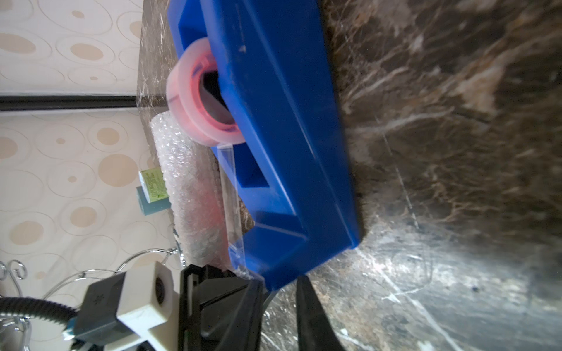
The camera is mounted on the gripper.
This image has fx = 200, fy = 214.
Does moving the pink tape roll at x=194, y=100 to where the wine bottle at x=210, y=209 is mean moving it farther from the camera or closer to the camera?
farther

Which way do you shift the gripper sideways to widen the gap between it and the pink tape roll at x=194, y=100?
right

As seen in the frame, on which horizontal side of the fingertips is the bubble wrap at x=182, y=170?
left

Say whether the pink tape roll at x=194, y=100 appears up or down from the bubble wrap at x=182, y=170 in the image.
up

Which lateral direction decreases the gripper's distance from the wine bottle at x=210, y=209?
left

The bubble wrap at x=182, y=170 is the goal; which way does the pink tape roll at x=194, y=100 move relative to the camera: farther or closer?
farther

